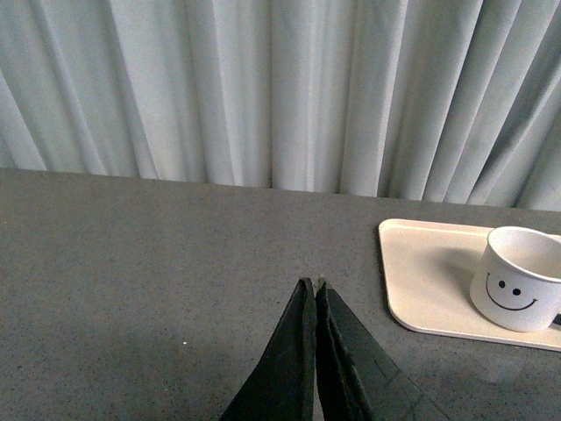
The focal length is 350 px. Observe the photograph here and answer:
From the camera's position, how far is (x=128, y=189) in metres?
0.69

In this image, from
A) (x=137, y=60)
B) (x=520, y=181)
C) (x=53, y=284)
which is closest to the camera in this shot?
(x=53, y=284)

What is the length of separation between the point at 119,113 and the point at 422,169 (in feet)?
1.83

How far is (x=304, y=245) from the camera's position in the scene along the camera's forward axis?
53.0cm

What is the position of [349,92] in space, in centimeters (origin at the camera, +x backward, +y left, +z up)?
(-57.9, -11.5, 20.4)

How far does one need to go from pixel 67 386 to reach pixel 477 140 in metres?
0.65

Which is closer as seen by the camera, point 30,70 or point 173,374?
point 173,374

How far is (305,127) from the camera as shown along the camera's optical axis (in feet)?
1.96

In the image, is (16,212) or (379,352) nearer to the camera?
(379,352)

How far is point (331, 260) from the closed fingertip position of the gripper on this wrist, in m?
0.41

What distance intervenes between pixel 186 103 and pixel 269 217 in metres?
0.26

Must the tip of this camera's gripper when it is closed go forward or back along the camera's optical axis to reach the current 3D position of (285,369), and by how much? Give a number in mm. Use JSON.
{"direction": "back", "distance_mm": 37}

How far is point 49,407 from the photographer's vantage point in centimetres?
30.9

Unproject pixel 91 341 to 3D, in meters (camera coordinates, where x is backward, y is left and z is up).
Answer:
(-0.371, 0.202, -0.135)

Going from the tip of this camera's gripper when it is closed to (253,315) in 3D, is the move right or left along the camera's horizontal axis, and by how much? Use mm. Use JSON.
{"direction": "left", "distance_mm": 40}

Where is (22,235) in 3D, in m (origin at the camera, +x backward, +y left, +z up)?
(-0.542, 0.403, -0.031)

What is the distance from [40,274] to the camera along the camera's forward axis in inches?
18.27

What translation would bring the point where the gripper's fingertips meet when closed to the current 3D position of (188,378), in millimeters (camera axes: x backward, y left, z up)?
(-235, 98, -136)

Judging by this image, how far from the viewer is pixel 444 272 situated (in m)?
0.48

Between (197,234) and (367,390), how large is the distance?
1.680ft

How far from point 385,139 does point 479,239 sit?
22.2cm

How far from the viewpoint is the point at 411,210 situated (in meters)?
0.63

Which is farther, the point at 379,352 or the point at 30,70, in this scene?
the point at 30,70

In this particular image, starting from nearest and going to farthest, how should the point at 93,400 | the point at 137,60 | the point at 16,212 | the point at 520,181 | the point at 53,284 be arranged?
the point at 93,400 → the point at 53,284 → the point at 137,60 → the point at 16,212 → the point at 520,181

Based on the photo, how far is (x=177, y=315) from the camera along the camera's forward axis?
40.6 centimetres

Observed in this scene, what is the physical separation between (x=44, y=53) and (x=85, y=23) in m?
0.10

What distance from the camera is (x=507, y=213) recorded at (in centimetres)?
62.4
